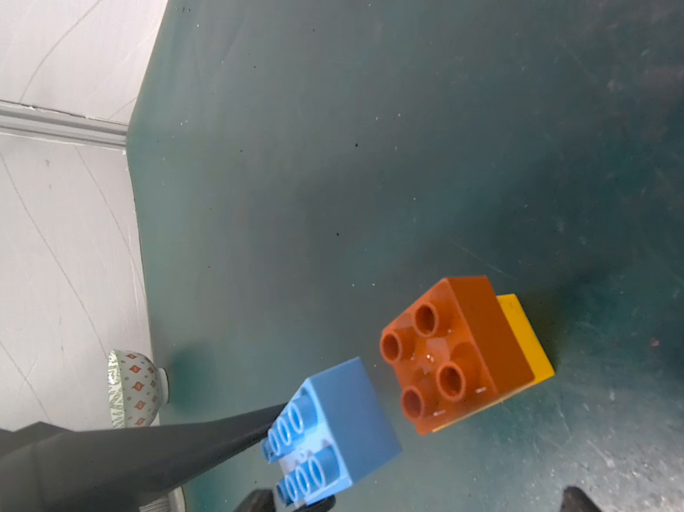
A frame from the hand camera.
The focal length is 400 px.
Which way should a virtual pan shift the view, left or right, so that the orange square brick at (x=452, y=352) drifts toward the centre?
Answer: right
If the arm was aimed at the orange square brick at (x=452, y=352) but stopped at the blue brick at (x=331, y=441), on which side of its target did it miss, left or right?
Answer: left
